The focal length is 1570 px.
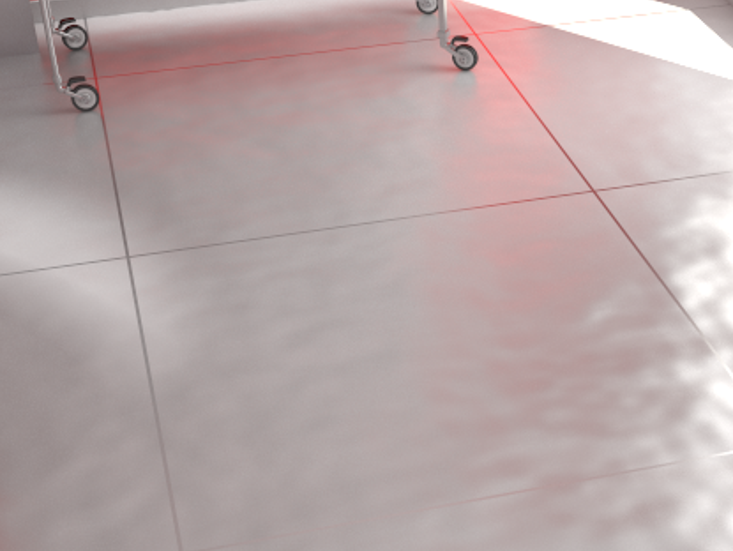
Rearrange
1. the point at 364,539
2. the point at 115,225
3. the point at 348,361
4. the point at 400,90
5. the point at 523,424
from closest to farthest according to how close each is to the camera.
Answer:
the point at 364,539 → the point at 523,424 → the point at 348,361 → the point at 115,225 → the point at 400,90

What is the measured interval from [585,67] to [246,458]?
272 centimetres

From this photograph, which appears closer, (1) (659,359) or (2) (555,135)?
(1) (659,359)

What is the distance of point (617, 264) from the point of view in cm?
469

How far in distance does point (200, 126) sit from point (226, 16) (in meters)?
1.12

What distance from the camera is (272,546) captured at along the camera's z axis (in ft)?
11.9

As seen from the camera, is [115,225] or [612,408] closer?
[612,408]

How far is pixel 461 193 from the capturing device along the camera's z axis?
517cm

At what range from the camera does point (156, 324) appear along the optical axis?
14.9 feet

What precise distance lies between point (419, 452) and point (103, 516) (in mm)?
779

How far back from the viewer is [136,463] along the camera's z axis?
3948 millimetres

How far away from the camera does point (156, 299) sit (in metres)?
4.67

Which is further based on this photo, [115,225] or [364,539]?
[115,225]

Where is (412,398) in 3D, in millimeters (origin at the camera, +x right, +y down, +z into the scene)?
(121, 323, 4123)

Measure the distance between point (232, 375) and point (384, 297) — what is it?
1.84 ft

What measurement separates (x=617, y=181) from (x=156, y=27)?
2.34 m

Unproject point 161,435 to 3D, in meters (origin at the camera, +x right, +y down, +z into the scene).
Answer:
(-0.52, 0.41, 4.05)

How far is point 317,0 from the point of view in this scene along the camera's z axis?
686 cm

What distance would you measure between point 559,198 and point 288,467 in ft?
5.34

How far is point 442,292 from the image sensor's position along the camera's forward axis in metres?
4.60

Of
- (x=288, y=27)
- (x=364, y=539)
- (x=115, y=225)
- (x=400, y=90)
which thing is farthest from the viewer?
(x=288, y=27)

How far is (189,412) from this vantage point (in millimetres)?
4131

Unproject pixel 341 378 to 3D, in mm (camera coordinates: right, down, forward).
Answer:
(-65, 278, 4228)
